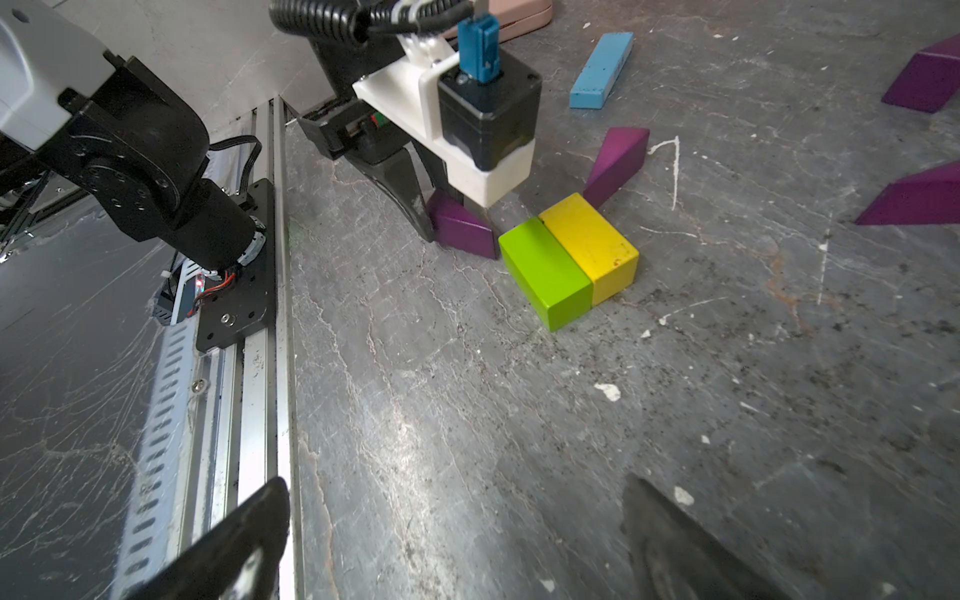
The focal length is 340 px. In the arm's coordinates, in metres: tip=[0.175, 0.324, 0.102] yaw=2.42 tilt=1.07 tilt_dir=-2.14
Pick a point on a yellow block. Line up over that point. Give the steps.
Yellow block: pixel (601, 251)
Spot straight below the gripper: (511, 514)
Error right in the image ≈ 0.064 m
Error up in the image ≈ 0.118 m
Image right, in the arm's axes = (cos(yaw), sin(yaw)) = (cos(2.42), sin(2.42)) = (-0.751, 0.661)
Image up, in the arm's axes = (-sin(yaw), cos(yaw)) = (-0.661, -0.751)
Move = error right · image right + error up · image up = 0.064 · (-0.751, 0.661) + 0.118 · (-0.661, -0.751) = (-0.126, -0.046) m
Target = tip + move = (0.175, 0.324) + (-0.126, -0.046) = (0.049, 0.278) m
Distance to move = √((-0.126)² + (-0.046)²) = 0.134 m
Lined up already (within 0.02 m)? 0.134 ≥ 0.02, so no
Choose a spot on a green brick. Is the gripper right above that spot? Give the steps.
Green brick: pixel (555, 284)
Spot straight below the gripper: (511, 514)
Error right in the image ≈ 0.036 m
Error up in the image ≈ 0.103 m
Image right, in the arm's axes = (cos(yaw), sin(yaw)) = (cos(2.42), sin(2.42)) = (-0.751, 0.661)
Image up, in the arm's axes = (-sin(yaw), cos(yaw)) = (-0.661, -0.751)
Move = error right · image right + error up · image up = 0.036 · (-0.751, 0.661) + 0.103 · (-0.661, -0.751) = (-0.095, -0.054) m
Target = tip + move = (0.175, 0.324) + (-0.095, -0.054) = (0.080, 0.270) m
Distance to move = √((-0.095)² + (-0.054)²) = 0.109 m
Lined up (within 0.02 m)? 0.109 ≥ 0.02, so no
